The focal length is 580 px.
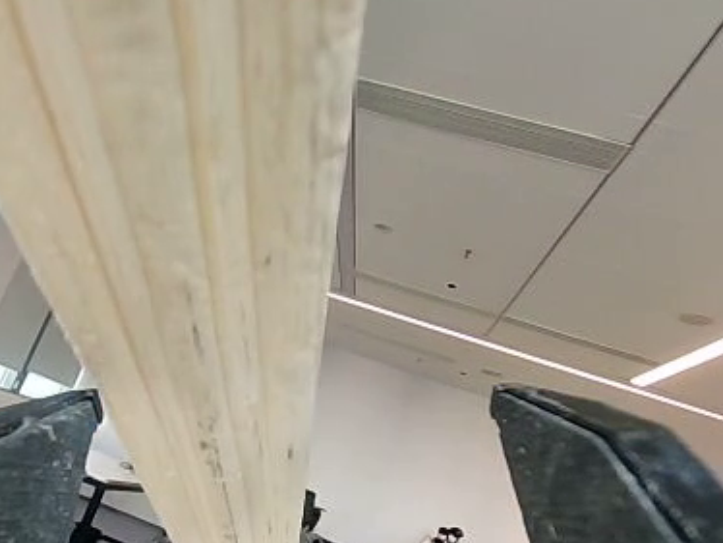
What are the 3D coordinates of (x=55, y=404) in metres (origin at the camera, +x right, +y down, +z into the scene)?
(-0.043, 0.019, 0.077)

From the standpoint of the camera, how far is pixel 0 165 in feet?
0.218

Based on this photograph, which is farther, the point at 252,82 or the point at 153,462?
the point at 153,462

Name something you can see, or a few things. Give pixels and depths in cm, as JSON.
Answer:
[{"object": "wooden leg", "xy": [165, 151], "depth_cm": 6.7}]

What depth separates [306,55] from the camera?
0.064 meters

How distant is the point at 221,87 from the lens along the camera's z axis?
0.064 meters

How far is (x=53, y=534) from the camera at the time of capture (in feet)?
0.236

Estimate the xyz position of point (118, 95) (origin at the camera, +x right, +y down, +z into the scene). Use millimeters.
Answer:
(-26, -19, 63)

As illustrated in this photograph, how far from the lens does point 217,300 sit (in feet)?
0.260

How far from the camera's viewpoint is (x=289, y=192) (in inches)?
2.84

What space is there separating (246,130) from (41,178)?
0.025 meters

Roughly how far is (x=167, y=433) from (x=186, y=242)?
0.046m

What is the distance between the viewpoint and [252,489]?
0.124 m

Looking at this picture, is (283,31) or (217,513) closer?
(283,31)

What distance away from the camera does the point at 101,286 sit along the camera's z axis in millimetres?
78

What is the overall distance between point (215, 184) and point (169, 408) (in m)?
0.045

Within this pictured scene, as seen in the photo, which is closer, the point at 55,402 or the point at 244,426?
the point at 55,402

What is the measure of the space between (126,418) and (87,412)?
0.016 m
